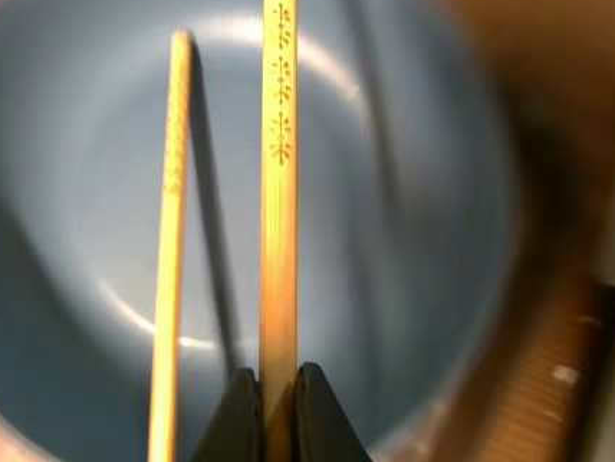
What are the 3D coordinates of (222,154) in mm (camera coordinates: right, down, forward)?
(-37, -33, 197)

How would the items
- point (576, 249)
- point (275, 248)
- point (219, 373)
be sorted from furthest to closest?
point (576, 249), point (219, 373), point (275, 248)

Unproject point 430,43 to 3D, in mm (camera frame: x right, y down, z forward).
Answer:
(42, -64, 166)

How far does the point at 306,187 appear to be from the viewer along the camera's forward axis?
0.653 ft

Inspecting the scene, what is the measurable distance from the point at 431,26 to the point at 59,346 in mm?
180

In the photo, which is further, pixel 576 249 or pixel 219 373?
pixel 576 249

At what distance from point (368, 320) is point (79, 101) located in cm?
14.8

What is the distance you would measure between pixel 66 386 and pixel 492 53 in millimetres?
226

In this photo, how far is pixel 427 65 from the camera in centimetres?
17.1

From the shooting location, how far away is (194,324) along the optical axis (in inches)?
7.52

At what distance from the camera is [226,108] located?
0.198 meters

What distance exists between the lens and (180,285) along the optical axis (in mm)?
174

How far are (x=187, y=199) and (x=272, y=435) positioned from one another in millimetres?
129

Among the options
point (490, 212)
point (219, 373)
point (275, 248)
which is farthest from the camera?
point (219, 373)

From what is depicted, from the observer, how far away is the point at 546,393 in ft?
0.676

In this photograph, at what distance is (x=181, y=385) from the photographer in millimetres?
182

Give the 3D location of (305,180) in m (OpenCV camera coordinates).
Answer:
(-0.001, -0.021, 0.199)

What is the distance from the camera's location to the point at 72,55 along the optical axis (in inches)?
7.02

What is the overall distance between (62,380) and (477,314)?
5.82 inches

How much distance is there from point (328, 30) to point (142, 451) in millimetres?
171

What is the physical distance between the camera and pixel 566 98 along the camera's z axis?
0.219 m

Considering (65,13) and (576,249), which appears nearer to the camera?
(65,13)
